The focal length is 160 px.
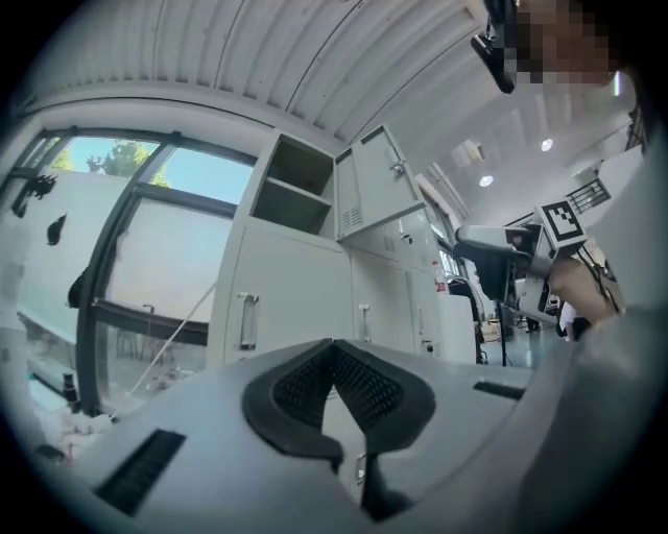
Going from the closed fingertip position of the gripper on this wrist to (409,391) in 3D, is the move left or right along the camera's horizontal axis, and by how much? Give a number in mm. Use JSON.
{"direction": "right", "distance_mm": 23}

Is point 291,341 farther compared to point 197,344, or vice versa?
point 197,344

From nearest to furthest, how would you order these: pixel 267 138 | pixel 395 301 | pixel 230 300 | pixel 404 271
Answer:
pixel 230 300
pixel 395 301
pixel 404 271
pixel 267 138

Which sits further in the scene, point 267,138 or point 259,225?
point 267,138

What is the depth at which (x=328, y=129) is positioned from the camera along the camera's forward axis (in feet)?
4.278

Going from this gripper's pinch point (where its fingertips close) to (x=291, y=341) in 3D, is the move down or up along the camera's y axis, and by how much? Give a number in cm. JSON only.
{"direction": "down", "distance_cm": 10.3}

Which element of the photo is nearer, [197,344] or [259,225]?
[259,225]

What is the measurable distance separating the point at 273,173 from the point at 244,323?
0.578 meters

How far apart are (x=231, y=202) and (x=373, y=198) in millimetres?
1059

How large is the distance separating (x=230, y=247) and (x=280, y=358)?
29.1 cm

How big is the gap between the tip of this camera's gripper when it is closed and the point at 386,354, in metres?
0.036

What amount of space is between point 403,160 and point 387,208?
145mm

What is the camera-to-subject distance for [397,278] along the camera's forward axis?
56.5cm

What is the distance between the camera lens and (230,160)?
1135 millimetres

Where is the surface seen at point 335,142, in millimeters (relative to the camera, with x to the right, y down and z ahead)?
(25, -1241, 1352)

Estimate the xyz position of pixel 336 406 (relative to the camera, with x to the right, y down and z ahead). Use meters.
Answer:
(0.008, 0.331, 0.300)

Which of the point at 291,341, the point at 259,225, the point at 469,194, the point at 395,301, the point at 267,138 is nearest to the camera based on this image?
the point at 291,341

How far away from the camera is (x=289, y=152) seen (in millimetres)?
561

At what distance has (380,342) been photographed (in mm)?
428

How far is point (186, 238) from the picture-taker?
0.791 m

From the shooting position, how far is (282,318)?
307 millimetres

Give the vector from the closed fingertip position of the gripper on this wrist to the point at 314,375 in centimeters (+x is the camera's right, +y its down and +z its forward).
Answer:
(-1.9, 1.4, -2.6)

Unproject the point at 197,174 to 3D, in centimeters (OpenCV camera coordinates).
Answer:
(-109.2, -73.8, 94.0)

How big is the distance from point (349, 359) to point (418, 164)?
194.0 cm

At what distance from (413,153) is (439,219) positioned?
3.949 m

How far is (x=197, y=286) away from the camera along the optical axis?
30.01 inches

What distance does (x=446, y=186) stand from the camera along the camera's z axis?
3939 mm
